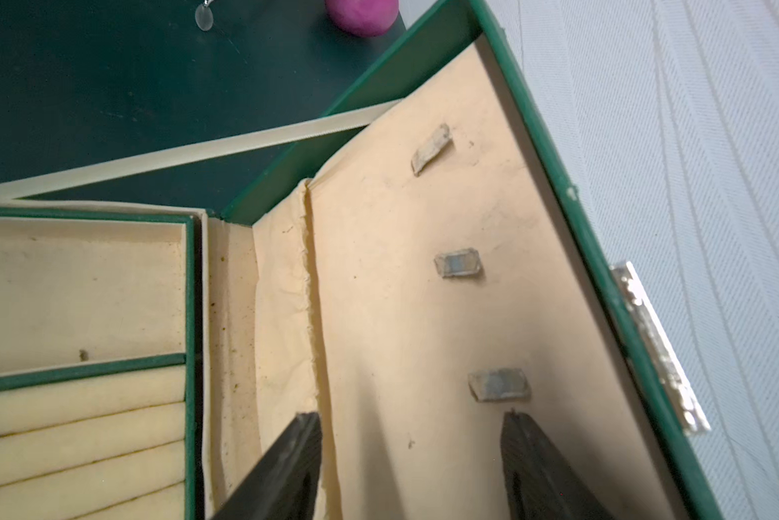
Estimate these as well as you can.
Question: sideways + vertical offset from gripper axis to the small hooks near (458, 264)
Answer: right by 17 millimetres; up by 29 millimetres

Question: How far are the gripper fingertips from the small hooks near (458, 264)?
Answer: 51 millimetres

